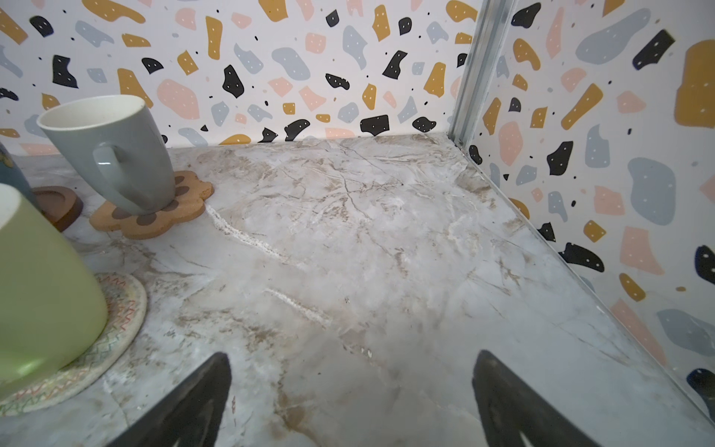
camera distance: point (274, 422) less than the paw coaster seen at (155, 216)? (Y/N)
Y

Estimate the distance that separates the paw coaster seen at (155, 216) and point (262, 125). (in cm)
23.9 centimeters

Let me check the distance from point (418, 258) to the grey-beige cup seen at (112, 154). (in cm)
28.8 centimeters

How much distance separates the camera from the grey-beige cup seen at (112, 154)? (in cm)
21.0 centimeters

Need depth of point (73, 401) from the camera. (in cm)
16.9 centimeters

quick q: point (399, 67) under 90 centimeters from the cam? (Y/N)
Y

Farther one, point (262, 125) or point (418, 258)?
point (262, 125)

How far is point (171, 192) from me, looking through this camera? (in cm)
29.1 centimeters

